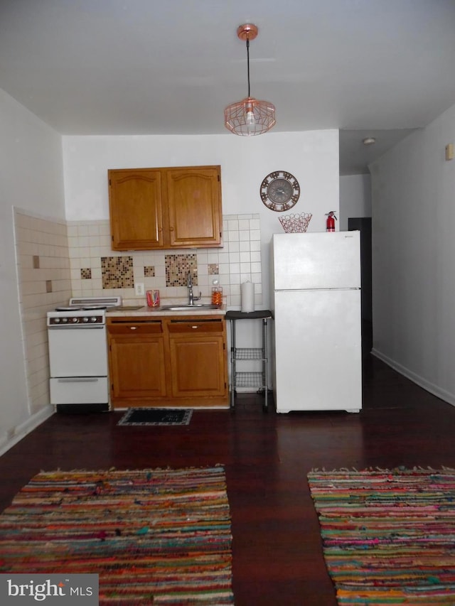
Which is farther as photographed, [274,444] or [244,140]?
[244,140]

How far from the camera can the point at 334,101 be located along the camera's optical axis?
3.11 m

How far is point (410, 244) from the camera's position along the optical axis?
4195 millimetres

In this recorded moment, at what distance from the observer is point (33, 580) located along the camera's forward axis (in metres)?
1.50

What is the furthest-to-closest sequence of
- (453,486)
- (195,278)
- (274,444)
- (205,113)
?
(195,278) → (205,113) → (274,444) → (453,486)

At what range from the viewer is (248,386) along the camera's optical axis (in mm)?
3891

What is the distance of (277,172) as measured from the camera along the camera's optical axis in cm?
376

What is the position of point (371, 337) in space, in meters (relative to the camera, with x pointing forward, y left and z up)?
(6.10, -2.28, -0.54)

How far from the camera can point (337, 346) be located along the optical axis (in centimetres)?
319

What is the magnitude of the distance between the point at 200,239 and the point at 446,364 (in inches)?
99.1

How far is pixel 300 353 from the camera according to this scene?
10.5 feet

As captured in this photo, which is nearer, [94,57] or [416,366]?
[94,57]

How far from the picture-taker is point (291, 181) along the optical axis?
148 inches

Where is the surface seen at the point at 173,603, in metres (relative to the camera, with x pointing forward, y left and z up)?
(1.43, 0.20, -1.12)

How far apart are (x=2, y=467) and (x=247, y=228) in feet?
9.12

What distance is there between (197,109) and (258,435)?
2.65 metres

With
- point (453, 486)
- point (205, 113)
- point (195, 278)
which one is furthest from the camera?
point (195, 278)

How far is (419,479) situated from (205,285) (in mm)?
2440

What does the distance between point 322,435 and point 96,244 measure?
108 inches

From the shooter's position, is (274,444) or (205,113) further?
(205,113)

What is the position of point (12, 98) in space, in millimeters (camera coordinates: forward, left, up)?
(2943, 1645, 1566)

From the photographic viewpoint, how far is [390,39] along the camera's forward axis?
88.8 inches

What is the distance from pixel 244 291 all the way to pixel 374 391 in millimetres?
1681
